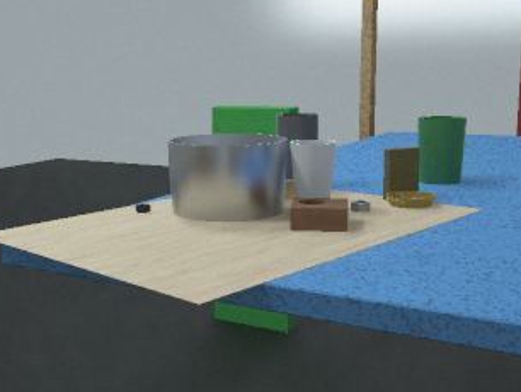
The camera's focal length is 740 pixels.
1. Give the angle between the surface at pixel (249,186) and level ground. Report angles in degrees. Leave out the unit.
87
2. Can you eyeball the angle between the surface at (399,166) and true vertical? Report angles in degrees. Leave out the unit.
0
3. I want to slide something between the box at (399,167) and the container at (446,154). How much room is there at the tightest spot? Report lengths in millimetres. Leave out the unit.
129
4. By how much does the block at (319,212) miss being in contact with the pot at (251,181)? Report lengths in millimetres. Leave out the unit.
29
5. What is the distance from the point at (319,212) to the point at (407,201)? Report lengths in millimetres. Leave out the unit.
202
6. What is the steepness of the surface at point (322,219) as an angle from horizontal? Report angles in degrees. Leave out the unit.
90
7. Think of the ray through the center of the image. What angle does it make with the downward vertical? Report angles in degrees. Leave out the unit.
80
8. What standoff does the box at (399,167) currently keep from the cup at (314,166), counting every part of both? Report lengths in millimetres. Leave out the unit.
123
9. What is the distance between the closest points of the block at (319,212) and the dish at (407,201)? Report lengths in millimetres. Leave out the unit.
118
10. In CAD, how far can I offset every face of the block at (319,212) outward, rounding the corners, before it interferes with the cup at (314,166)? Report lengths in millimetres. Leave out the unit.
19
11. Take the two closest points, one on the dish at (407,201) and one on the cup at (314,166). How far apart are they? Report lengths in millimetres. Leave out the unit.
102
